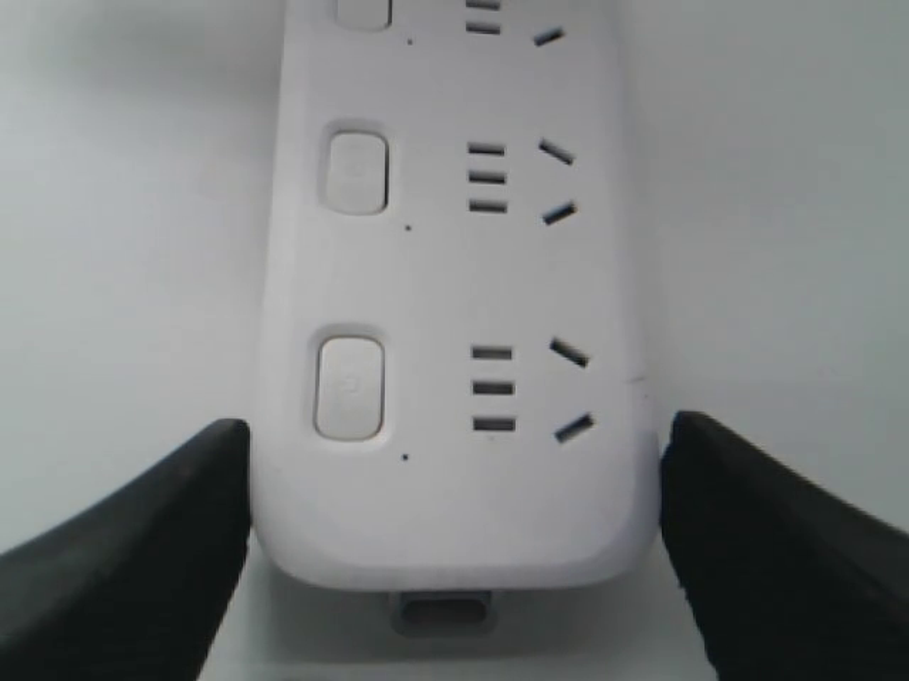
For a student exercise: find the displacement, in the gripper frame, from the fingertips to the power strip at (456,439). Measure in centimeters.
0.1 cm to the left, 1.0 cm up, 0.1 cm forward.
